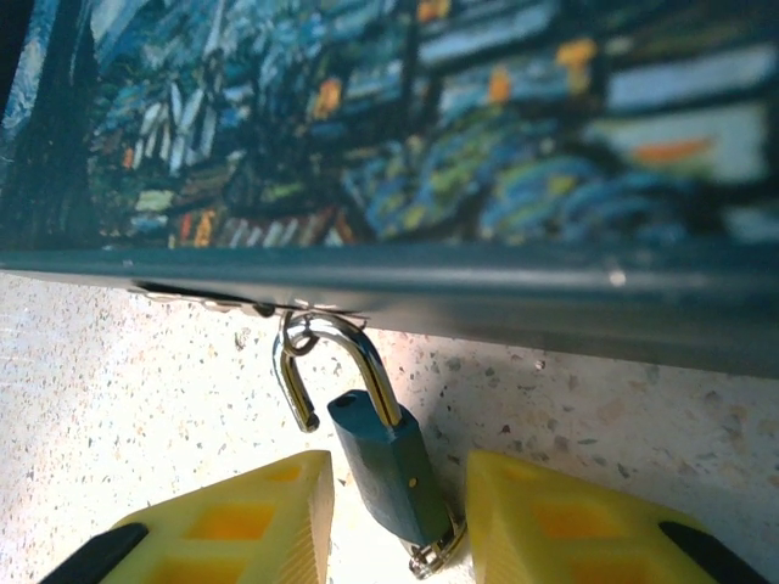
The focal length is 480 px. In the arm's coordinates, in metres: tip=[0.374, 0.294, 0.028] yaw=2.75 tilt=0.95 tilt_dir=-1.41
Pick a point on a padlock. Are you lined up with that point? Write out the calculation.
Padlock: at (387, 475)
Going straight down, the gripper lands at: (398, 473)
Gap right in the image ≈ 0.003 m
Gap up in the image ≈ 0.000 m
Image right, in the arm's axes = (cos(yaw), sin(yaw)) = (cos(2.75), sin(2.75)) = (-0.924, 0.382)
Image up, in the arm's axes = (-sin(yaw), cos(yaw)) = (-0.382, -0.924)
Move = gap right * image right + gap up * image up = 0.003 * (-0.924, 0.382) + 0.000 * (-0.382, -0.924) = (-0.003, 0.001) m
Target = tip + move = (0.374, 0.294) + (-0.003, 0.001) = (0.371, 0.295) m
Distance to move = sqrt((-0.003)^2 + 0.001^2) = 0.003 m
Lined up (within 0.02 m)? 0.003 < 0.02, so yes
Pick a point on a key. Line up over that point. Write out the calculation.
Key: at (432, 557)
Going straight down, the gripper lands at: (398, 473)
Gap right in the image ≈ -0.004 m
Gap up in the image ≈ -0.018 m
Image right, in the arm's axes = (cos(yaw), sin(yaw)) = (cos(2.75), sin(2.75)) = (-0.924, 0.382)
Image up, in the arm's axes = (-sin(yaw), cos(yaw)) = (-0.382, -0.924)
Move = gap right * image right + gap up * image up = -0.004 * (-0.924, 0.382) + (-0.018) * (-0.382, -0.924) = (0.011, 0.015) m
Target = tip + move = (0.374, 0.294) + (0.011, 0.015) = (0.385, 0.309) m
Distance to move = sqrt(0.011^2 + 0.015^2) = 0.019 m
Lined up before moving (within 0.02 m)? 0.019 < 0.02, so yes
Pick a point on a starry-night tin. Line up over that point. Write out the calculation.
Starry-night tin: at (487, 134)
Going straight down, the gripper lands at: (398, 473)
Gap right in the image ≈ 0.048 m
Gap up in the image ≈ 0.022 m
Image right, in the arm's axes = (cos(yaw), sin(yaw)) = (cos(2.75), sin(2.75)) = (-0.924, 0.382)
Image up, in the arm's axes = (-sin(yaw), cos(yaw)) = (-0.382, -0.924)
Move = gap right * image right + gap up * image up = 0.048 * (-0.924, 0.382) + 0.022 * (-0.382, -0.924) = (-0.053, -0.002) m
Target = tip + move = (0.374, 0.294) + (-0.053, -0.002) = (0.321, 0.292) m
Distance to move = sqrt((-0.053)^2 + (-0.002)^2) = 0.053 m
Lined up before moving (within 0.02 m)? 0.053 >= 0.02, so no
